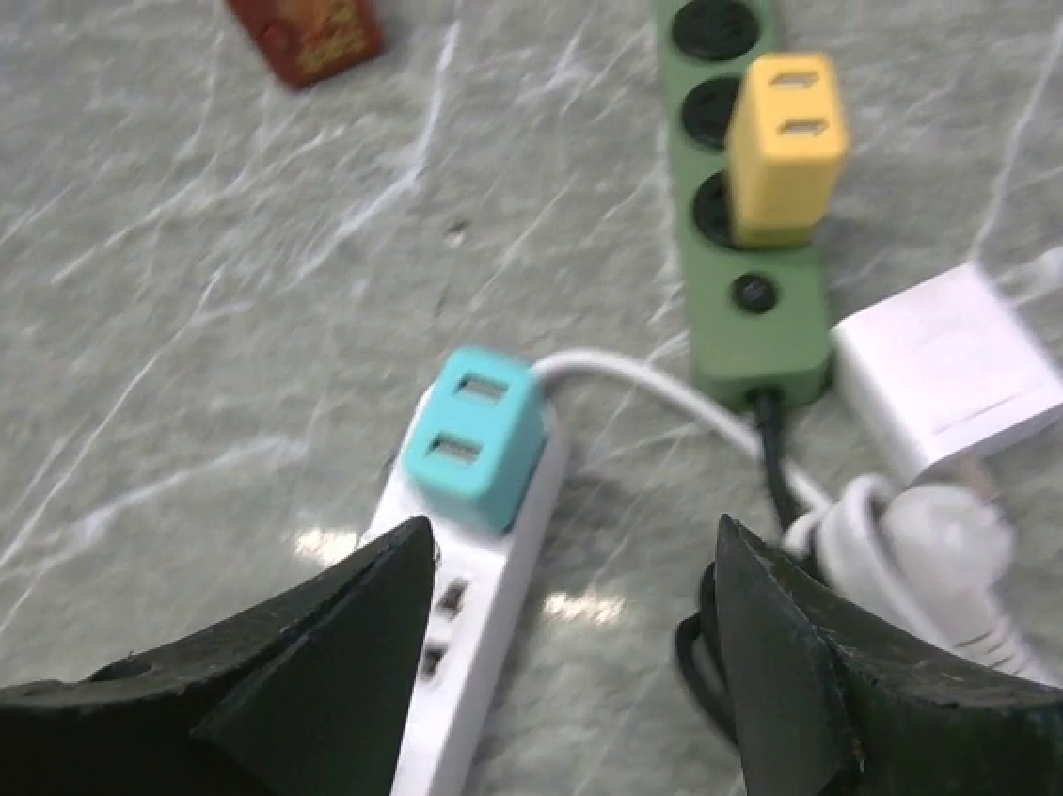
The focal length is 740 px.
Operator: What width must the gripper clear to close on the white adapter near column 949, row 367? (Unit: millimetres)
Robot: 58
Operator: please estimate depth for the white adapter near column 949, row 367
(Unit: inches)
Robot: 9.1
